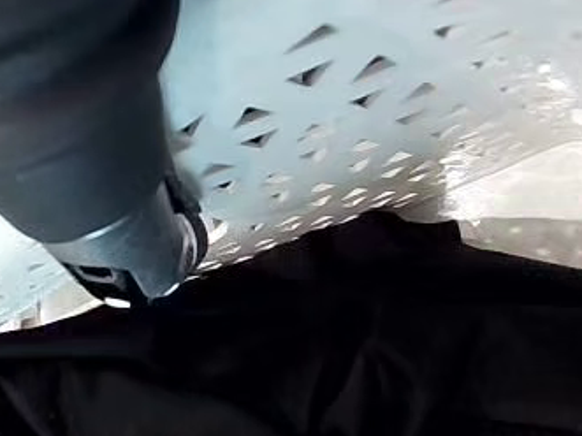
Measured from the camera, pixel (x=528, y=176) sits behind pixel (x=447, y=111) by 7.5 cm.
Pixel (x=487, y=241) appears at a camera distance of 20.6 cm.
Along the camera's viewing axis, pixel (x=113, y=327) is 15.5 cm out.
